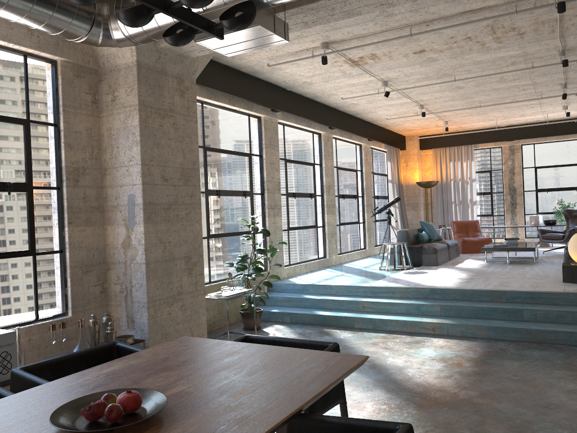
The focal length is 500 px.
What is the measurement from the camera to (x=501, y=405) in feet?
12.6

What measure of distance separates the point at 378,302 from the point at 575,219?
6.43 metres

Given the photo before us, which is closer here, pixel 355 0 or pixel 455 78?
pixel 355 0

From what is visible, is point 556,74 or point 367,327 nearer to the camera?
point 367,327

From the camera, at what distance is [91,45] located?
4.68 meters

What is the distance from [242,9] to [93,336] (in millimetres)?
3362

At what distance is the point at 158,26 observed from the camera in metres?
4.36

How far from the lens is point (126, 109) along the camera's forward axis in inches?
202

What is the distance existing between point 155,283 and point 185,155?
4.83ft

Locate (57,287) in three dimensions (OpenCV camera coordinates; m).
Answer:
(-2.26, 0.70, 4.89)

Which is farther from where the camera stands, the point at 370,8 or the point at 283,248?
the point at 283,248

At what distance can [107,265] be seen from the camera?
5316 mm

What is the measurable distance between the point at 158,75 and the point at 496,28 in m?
4.02

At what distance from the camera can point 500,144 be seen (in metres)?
13.6

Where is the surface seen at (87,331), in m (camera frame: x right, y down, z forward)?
(-2.04, 1.17, 5.09)

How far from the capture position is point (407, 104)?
1007 centimetres

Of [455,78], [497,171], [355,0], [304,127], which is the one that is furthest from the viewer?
[497,171]

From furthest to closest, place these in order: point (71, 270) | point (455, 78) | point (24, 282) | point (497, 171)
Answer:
1. point (497, 171)
2. point (455, 78)
3. point (71, 270)
4. point (24, 282)

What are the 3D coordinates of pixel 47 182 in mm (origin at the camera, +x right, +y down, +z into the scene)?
(-2333, -325, 4840)

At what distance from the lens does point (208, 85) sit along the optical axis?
661cm

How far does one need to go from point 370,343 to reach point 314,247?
4078mm

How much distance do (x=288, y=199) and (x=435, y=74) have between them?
321 cm

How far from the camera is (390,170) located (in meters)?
13.4
